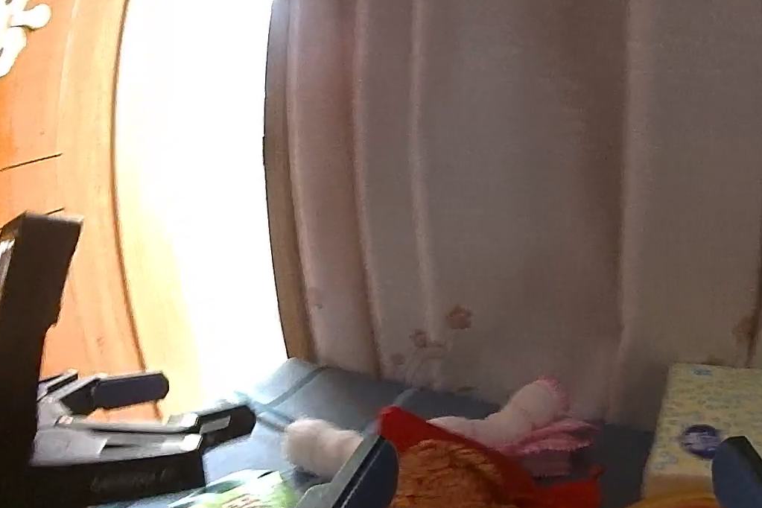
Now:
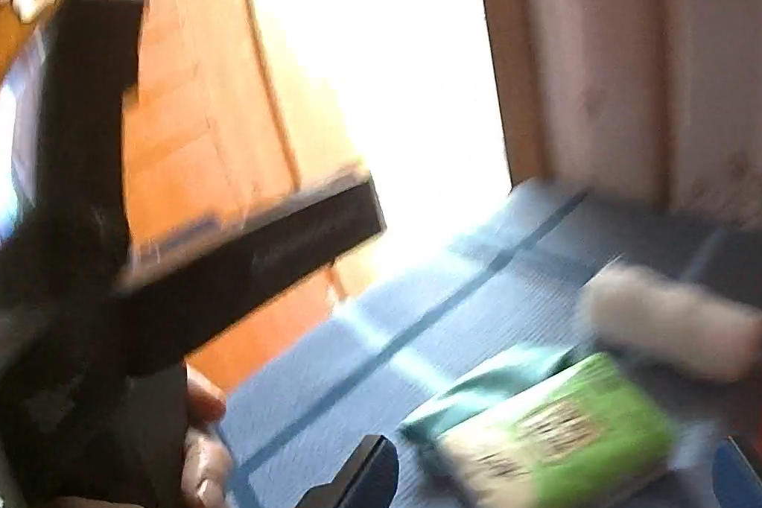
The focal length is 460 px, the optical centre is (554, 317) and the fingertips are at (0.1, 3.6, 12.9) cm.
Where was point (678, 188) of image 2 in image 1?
[384, 361]
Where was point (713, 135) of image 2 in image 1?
[398, 320]
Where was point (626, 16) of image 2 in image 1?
[336, 235]
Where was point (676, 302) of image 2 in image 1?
[334, 441]
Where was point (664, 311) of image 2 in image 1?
[329, 447]
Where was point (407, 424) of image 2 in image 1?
[171, 507]
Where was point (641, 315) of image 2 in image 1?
[316, 450]
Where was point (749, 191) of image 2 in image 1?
[431, 358]
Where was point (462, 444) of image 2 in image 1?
out of view
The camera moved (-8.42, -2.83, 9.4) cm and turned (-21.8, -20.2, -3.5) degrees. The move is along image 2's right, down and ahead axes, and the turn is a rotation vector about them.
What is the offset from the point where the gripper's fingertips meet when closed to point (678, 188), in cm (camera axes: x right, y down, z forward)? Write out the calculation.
In image 1: (384, 361)
Lens distortion: too large to triangulate
Estimated depth ~ 27.4 cm
Right of the camera ~ 7.8 cm
Down from the camera ~ -8.1 cm
Offset = (right, down, depth) - fingertips = (7.8, -8.1, 27.4) - (0.1, 3.6, 12.9) = (7.7, -11.7, 14.5) cm
Would closing now pinch that exact spot? no
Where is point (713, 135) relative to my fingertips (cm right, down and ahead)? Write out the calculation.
In image 1: (398, 320)
Lens distortion: too large to triangulate
Estimated depth ~ 23.4 cm
Right of the camera ~ 9.0 cm
Down from the camera ~ -10.3 cm
Offset = (right, down, depth) - fingertips = (9.0, -10.3, 23.4) - (0.1, 3.6, 12.9) = (8.9, -13.9, 10.5) cm
Would closing now pinch that exact spot? no
